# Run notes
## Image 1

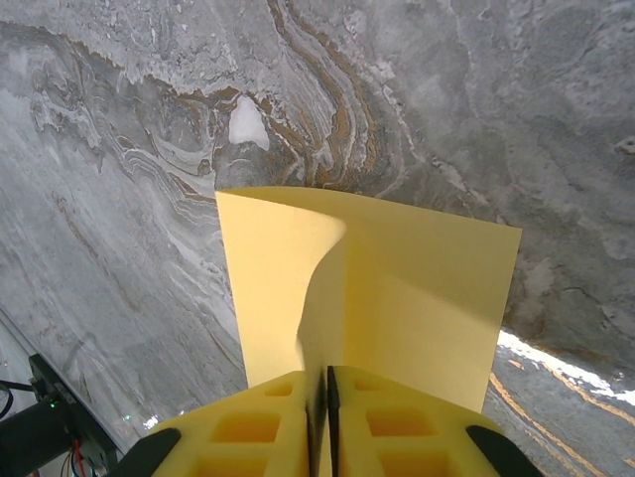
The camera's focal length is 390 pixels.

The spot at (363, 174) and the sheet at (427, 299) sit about 4.1 cm from each other.
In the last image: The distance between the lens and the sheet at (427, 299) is 10.9 cm.
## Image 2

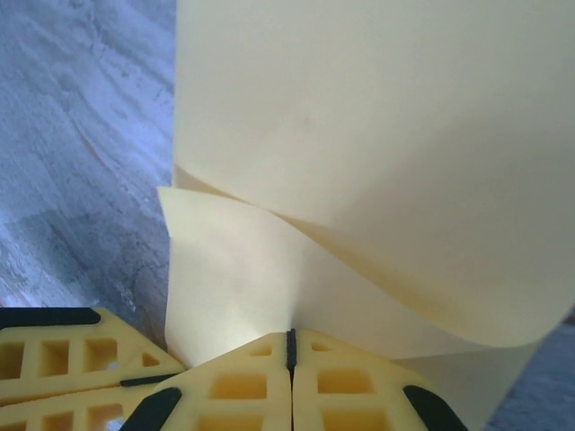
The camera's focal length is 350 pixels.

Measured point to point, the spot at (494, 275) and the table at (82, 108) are 12.9 cm apart.
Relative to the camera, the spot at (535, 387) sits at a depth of 6.6 cm.
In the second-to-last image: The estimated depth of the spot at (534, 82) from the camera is 8.2 cm.
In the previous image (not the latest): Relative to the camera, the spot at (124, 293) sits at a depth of 25.4 cm.
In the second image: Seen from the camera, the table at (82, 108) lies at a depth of 11.8 cm.
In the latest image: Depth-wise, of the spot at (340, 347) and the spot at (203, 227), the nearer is the spot at (340, 347).
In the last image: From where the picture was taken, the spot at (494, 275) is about 6.4 cm away.
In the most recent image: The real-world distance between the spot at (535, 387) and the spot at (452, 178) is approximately 4.3 cm.
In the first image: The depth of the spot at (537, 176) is 8.7 cm.
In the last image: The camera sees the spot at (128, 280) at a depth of 13.5 cm.
